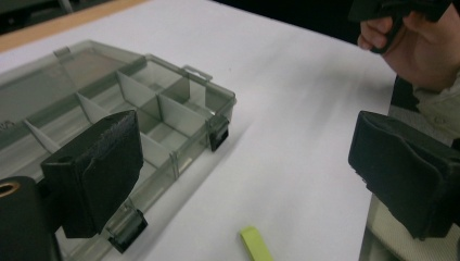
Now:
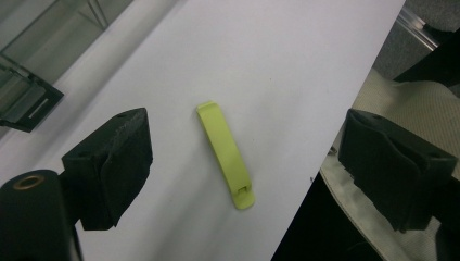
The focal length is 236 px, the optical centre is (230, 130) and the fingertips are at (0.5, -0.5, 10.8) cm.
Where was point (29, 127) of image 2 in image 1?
[123, 250]
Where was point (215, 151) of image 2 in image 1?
out of view
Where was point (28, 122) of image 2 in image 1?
[124, 245]
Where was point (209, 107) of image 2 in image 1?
[250, 229]
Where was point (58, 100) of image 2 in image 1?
[142, 229]
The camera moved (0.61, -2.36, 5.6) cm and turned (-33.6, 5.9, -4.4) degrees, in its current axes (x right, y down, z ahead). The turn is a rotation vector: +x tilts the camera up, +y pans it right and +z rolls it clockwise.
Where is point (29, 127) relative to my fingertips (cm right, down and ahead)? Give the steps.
In image 1: (123, 250)
Lens distortion: small
Corrected for the turn = (123, 250) rotated by (33.6, -5.9, 4.4) degrees = (101, 96)
Disparity in x = 101 - 29 = 72 px
Pixels from centre = 101 - 230 = -129 px
Depth = (focal length * move right - pixels from centre * move ahead) / disparity = (236 * 0.61 - (-129) * 5.6) / 72 = (143.96 - (-722.4)) / 72 = 866.36 / 72 = 12.0 cm
Right of the camera = (x - centre x) * depth / focal length = (29 - 230) * 12.0 / 236 = -10.2 cm
Down from the camera = (y - centre y) * depth / focal length = (127 - 130) * 12.0 / 236 = -0.2 cm
Offset = (right, down, depth) - fingertips = (-10.2, -0.2, 12.0) - (0.5, -0.5, 10.8) = (-10.7, 0.3, 1.2) cm
Between the fingers? no
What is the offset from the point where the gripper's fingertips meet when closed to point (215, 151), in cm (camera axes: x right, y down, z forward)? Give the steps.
In image 1: out of view, so can't triangulate
Depth: about 13.8 cm
Right of the camera = (x - centre x) * depth / focal length = (215 - 230) * 13.8 / 236 = -0.9 cm
Down from the camera = (y - centre y) * depth / focal length = (151 - 130) * 13.8 / 236 = 1.2 cm
Offset = (right, down, depth) - fingertips = (-0.9, 1.2, 13.8) - (0.5, -0.5, 10.8) = (-1.4, 1.7, 3.0) cm
Between the fingers? no
